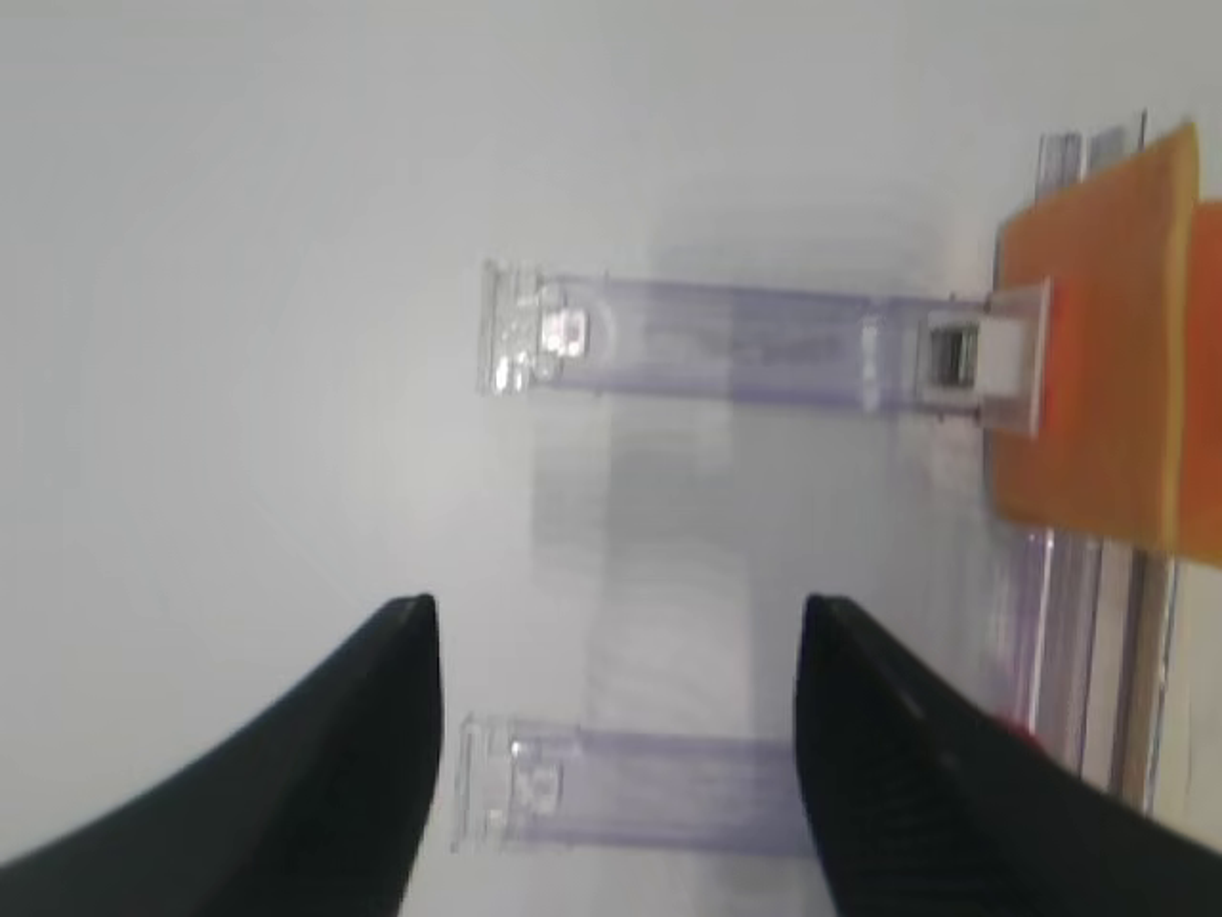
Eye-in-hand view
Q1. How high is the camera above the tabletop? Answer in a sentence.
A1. It's 11.4 in up.

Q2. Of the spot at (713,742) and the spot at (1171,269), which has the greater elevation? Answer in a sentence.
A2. It's the spot at (1171,269).

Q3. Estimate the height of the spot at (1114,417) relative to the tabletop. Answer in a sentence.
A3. Its height is 3.0 in.

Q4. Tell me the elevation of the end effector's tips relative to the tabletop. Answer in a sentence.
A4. The tips are 6.6 in up.

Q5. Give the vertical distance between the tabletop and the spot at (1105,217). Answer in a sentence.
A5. It's 2.5 in up.

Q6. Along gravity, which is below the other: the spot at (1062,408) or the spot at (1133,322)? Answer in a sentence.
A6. It's the spot at (1062,408).

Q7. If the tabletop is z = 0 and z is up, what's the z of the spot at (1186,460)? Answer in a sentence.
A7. It's 3.8 in up.

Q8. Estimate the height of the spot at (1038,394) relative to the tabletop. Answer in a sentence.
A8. It's 1.8 in up.

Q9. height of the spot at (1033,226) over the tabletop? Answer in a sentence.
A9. It's 1.0 in up.

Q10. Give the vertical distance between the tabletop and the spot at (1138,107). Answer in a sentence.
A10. Its height is 0.0 in.

